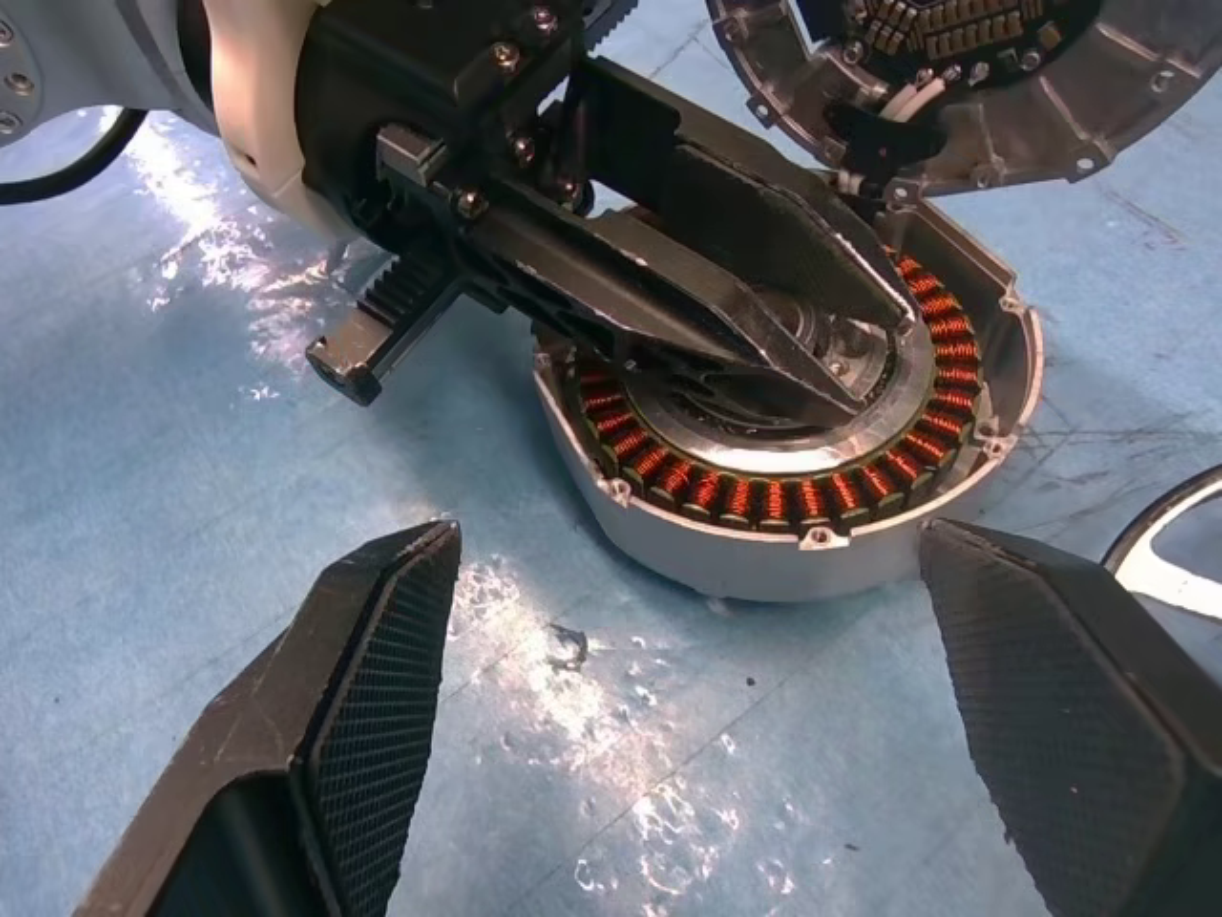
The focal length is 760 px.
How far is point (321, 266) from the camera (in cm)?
22.2
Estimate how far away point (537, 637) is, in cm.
15.4
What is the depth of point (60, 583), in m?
0.170
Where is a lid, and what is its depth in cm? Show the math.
Location: (969, 94)
Opposite edges: (749, 100), (1184, 100)
Apparent size = 1184 - 749 = 435 px
True size ≈ 7.6 cm
Distance from the camera = focal length · true size / apparent size = 760 · 7.6 / 435 = 13.3 cm
